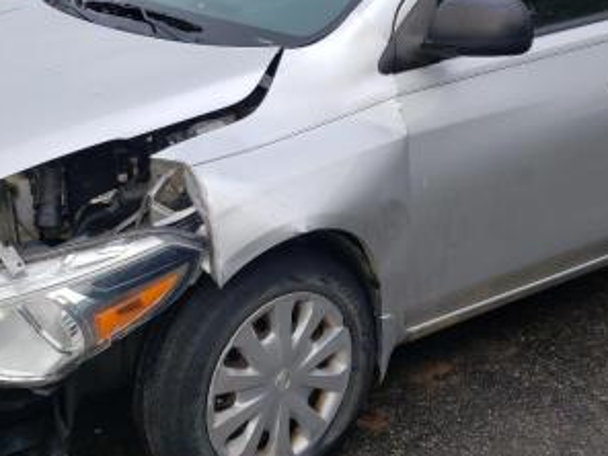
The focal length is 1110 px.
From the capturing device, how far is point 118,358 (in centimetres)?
272

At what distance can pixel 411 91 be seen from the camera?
118 inches

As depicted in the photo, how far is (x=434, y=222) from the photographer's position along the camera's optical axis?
121 inches

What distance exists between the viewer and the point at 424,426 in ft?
11.1

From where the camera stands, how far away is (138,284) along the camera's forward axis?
248 cm

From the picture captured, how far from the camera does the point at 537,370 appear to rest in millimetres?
3736

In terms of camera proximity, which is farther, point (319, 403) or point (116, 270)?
point (319, 403)

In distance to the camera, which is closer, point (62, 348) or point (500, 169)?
point (62, 348)

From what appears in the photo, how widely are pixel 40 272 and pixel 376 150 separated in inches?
36.9

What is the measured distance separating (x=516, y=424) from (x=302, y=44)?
1.35 m

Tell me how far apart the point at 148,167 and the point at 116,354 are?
0.47 meters

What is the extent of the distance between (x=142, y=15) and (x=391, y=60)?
842mm

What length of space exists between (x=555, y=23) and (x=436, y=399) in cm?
124

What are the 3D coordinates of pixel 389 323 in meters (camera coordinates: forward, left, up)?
(3.12, -0.24, -0.27)

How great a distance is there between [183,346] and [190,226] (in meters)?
0.28

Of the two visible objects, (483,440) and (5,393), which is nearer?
(5,393)

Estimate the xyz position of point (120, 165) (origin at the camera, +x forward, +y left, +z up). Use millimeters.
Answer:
(2776, 458, 157)

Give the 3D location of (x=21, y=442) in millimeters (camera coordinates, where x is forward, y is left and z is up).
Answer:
(2542, 636, -482)

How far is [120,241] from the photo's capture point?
8.24ft

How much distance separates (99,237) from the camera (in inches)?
102

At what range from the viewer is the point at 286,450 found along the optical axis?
9.72 feet
